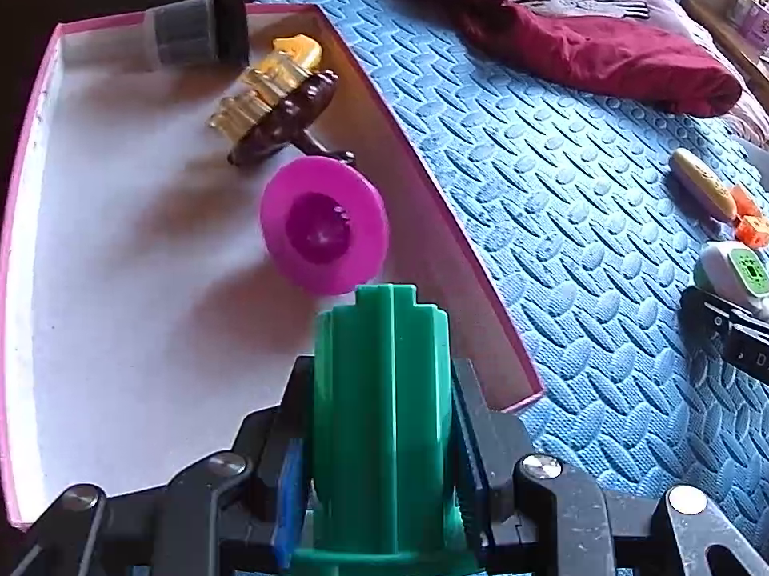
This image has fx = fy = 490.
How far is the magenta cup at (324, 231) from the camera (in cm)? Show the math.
Physical size ≈ 5.6 cm
Edges: (324, 157), (324, 295)
Size in the image = 295 − 157 = 138 px
Distance = focal length × physical size ÷ size in the image = 490 × 5.6 ÷ 138 = 19.9 cm
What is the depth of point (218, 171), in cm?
23.9
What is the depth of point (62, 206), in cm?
20.2
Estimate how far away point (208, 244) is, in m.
0.210
